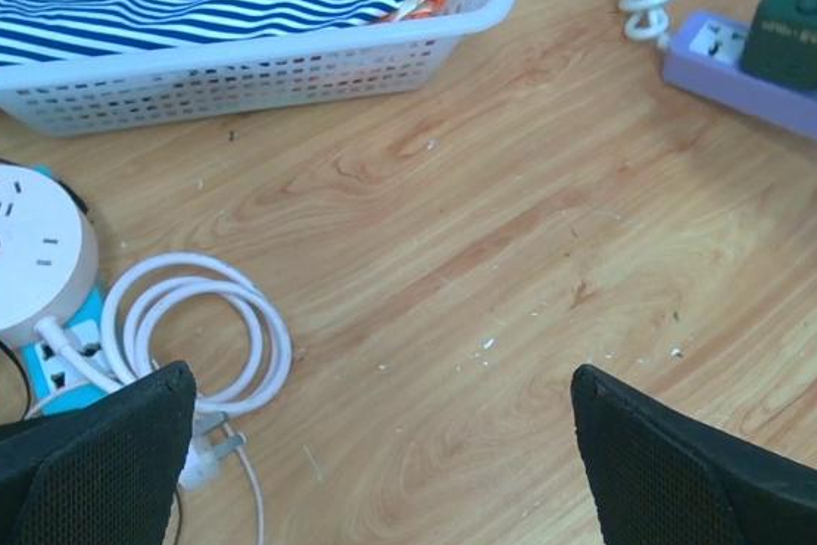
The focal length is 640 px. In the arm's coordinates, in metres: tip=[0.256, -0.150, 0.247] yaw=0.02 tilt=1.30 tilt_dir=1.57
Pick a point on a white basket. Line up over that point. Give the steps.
White basket: pixel (90, 95)
Spot straight below the gripper: (347, 487)
Error right in the image ≈ -0.160 m
Error up in the image ≈ 0.205 m
Image right, in the arm's axes = (cos(yaw), sin(yaw)) = (cos(0.02), sin(0.02)) = (1.000, 0.020)
Image up, in the arm's axes = (-sin(yaw), cos(yaw)) = (-0.020, 1.000)
Move = error right × image right + error up × image up = -0.160 × (1.000, 0.020) + 0.205 × (-0.020, 1.000) = (-0.164, 0.202) m
Goal = tip + move = (0.256, -0.150) + (-0.164, 0.202) = (0.092, 0.052) m
Distance to move = √((-0.164)² + 0.202²) = 0.260 m
Already lined up (within 0.02 m)? 0.260 ≥ 0.02, so no
